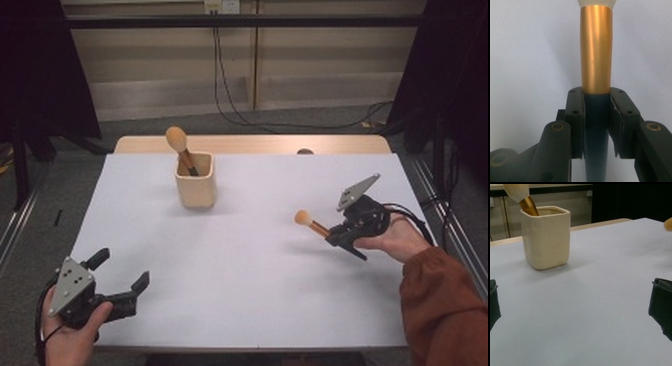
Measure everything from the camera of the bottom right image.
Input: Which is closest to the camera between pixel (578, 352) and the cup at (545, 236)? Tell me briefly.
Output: pixel (578, 352)
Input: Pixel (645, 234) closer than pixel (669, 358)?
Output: No
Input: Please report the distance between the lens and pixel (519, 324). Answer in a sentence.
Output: Pixel (519, 324) sits about 21.5cm away.
